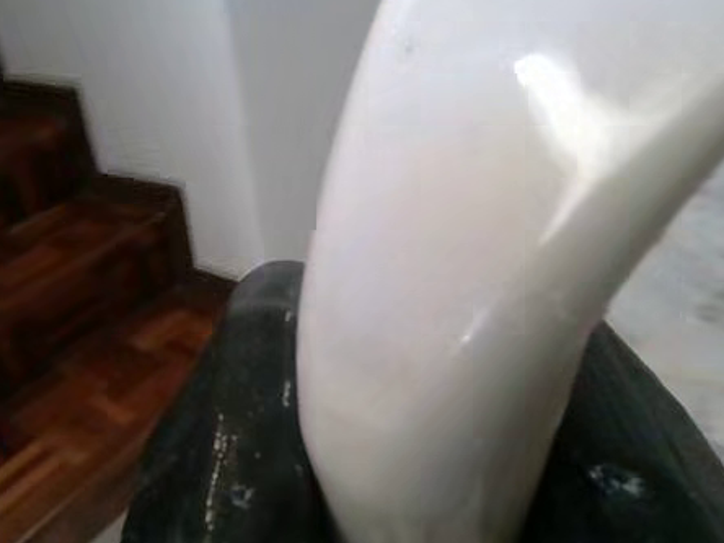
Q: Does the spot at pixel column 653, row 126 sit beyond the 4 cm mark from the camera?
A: Yes
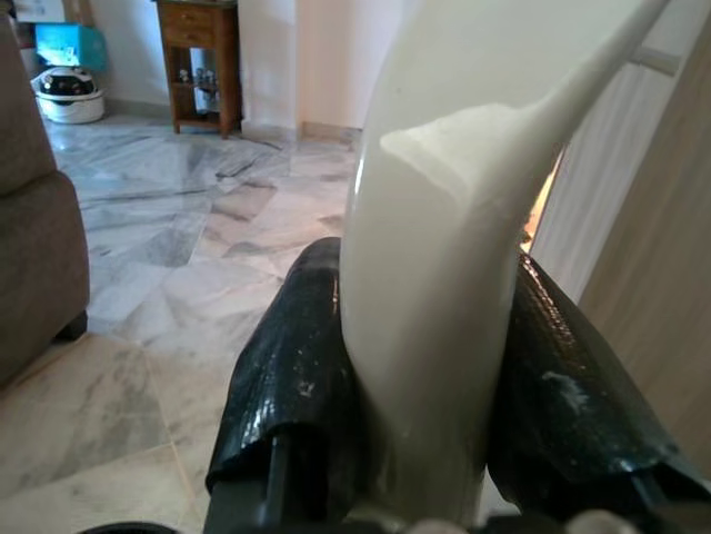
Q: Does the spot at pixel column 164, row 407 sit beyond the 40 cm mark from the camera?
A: Yes
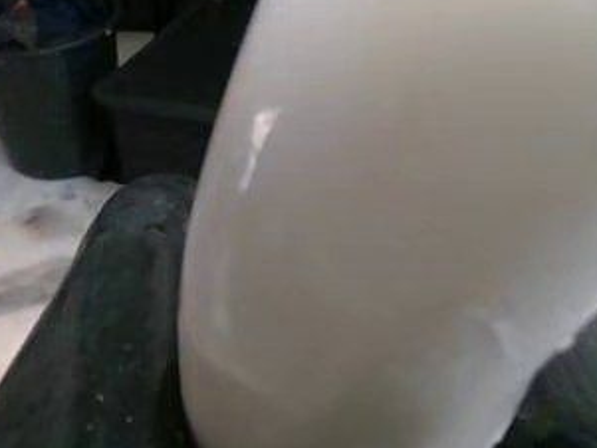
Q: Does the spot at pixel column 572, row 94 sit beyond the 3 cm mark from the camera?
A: Yes
